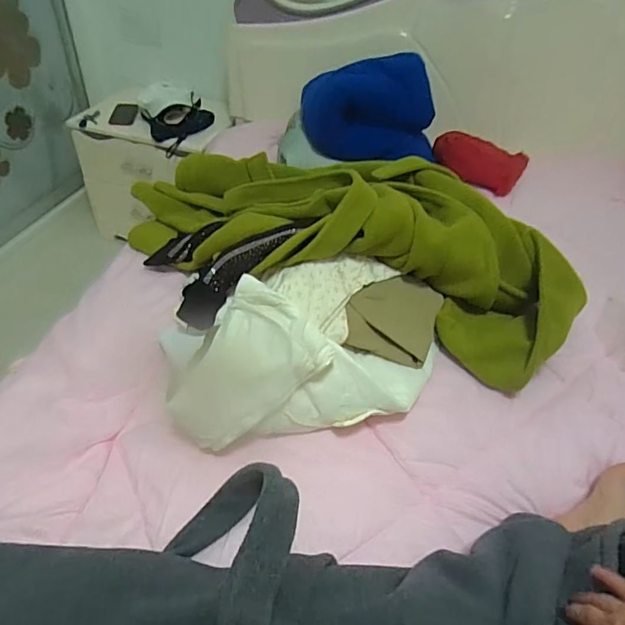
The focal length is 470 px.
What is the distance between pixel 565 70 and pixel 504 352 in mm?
1215

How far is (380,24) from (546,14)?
1.639 ft

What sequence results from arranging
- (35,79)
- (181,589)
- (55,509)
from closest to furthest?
(181,589) < (55,509) < (35,79)

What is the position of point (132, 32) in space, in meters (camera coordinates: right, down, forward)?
(-0.636, -0.990, 1.663)

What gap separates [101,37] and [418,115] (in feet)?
4.031

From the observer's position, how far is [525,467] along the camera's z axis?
2.229 ft

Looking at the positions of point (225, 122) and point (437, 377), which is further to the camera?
point (225, 122)

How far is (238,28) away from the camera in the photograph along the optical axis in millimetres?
1471

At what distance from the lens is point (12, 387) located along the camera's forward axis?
28.87 inches

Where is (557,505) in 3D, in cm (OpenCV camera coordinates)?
(33.9, 26.6, 65.1)

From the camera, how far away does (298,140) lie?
128.5 cm

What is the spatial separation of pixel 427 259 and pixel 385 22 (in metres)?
1.107

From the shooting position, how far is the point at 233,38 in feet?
4.904

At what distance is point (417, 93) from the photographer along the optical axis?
1144 millimetres

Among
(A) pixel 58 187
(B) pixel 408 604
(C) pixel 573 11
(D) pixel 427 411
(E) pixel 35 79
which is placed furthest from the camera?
(A) pixel 58 187

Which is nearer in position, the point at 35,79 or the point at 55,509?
the point at 55,509

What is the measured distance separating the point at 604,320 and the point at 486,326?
239mm

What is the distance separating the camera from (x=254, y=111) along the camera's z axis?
1632 mm

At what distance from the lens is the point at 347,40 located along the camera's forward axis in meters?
1.545

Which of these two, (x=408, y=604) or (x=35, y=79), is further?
(x=35, y=79)

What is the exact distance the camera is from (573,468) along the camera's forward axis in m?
0.681

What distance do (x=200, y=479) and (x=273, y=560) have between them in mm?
231

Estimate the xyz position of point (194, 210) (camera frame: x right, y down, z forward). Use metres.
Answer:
(-0.273, -0.236, 1.087)
